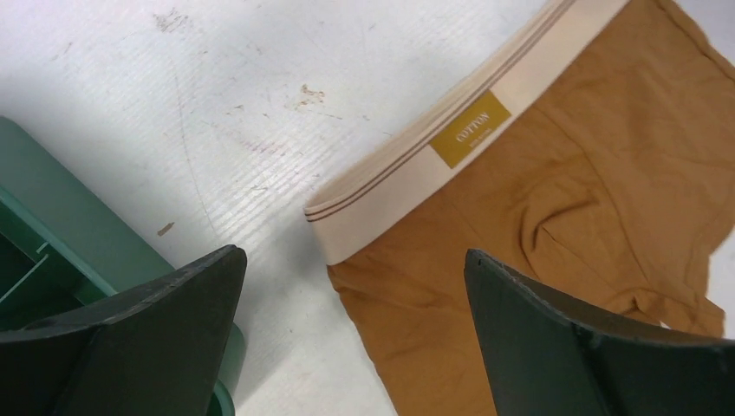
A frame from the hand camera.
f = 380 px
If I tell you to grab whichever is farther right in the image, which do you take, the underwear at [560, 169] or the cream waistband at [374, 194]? the underwear
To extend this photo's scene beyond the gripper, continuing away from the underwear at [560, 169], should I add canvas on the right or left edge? left
